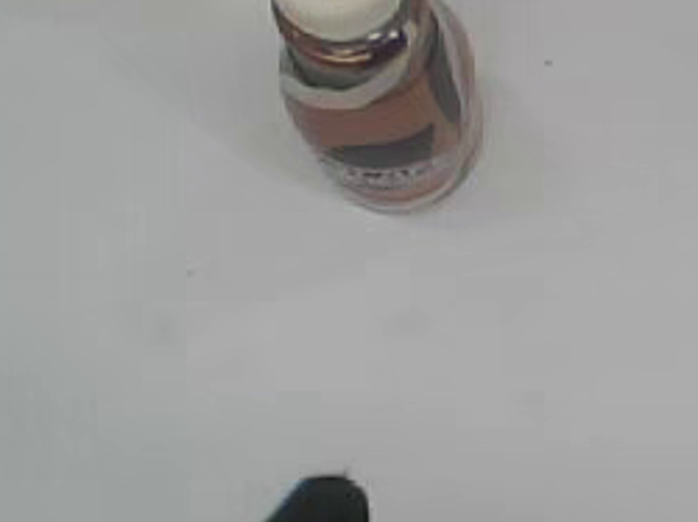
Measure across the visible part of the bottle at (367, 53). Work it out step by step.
True span ≈ 5.2 cm
Endpoints: (289, 106), (442, 4)
Span in pixels = √((442 - 289)² + (106 - 4)²) = 184 px
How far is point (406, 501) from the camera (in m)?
0.45
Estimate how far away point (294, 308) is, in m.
0.46
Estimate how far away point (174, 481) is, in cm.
45.2
